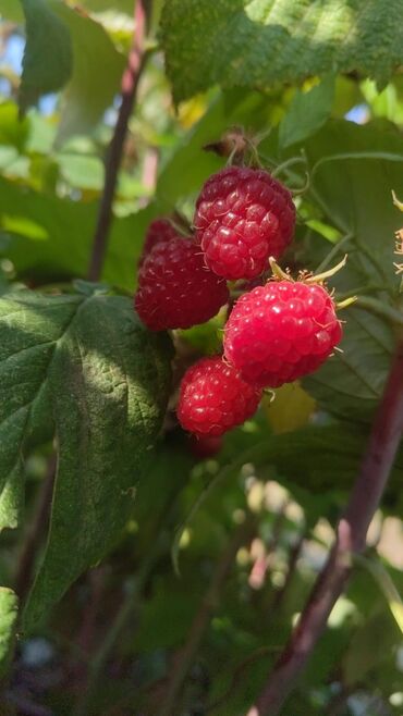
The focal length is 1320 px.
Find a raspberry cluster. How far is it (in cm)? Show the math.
Location: (257, 317)
Endpoints: (224, 169), (244, 419)
Apparent span = √((244 − 224)² + (419 − 169)²) = 251 px
True span ≈ 4.6 cm
Depth = focal length × true span / apparent span = 1320 × 4.6 / 251 = 24.2 cm
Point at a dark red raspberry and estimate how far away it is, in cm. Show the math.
Location: (281, 332)
Endpoints: (229, 360), (333, 303)
Apparent span = √((333 − 229)² + (360 − 303)²) = 119 px
True span ≈ 2.1 cm
Depth = focal length × true span / apparent span = 1320 × 2.1 / 119 = 23.3 cm
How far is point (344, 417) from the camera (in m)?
0.29
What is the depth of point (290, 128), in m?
0.27
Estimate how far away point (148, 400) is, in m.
0.25
